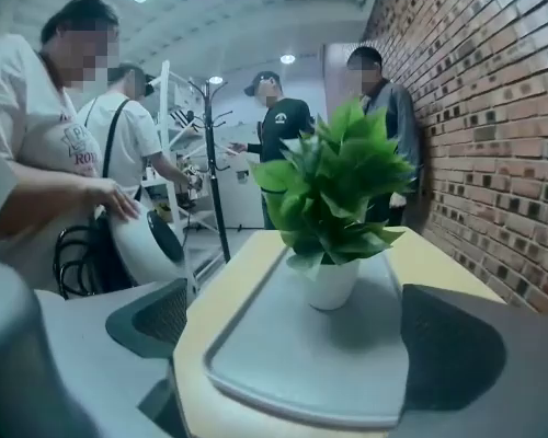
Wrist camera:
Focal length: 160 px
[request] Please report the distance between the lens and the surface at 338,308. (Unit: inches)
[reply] 10.7 inches
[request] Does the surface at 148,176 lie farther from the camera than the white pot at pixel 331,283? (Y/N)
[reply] Y
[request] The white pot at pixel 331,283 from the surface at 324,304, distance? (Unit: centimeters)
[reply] 5.7 centimeters
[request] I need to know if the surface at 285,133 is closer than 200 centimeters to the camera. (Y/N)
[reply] Y
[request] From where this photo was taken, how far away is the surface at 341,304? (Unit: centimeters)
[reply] 26.8 centimeters
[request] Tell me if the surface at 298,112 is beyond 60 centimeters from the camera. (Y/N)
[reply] Y
